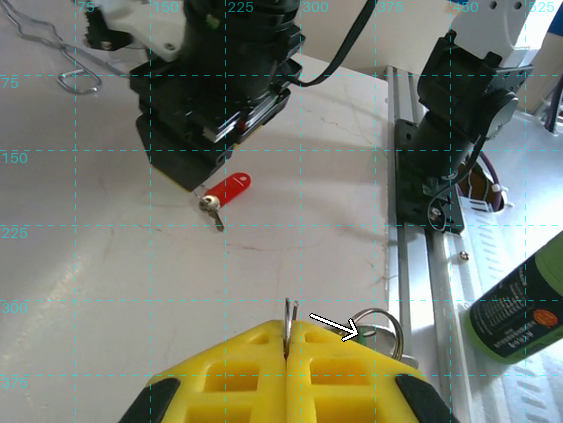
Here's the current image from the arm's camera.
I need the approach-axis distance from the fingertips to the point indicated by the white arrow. 0.109 m
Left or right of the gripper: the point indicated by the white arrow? Right
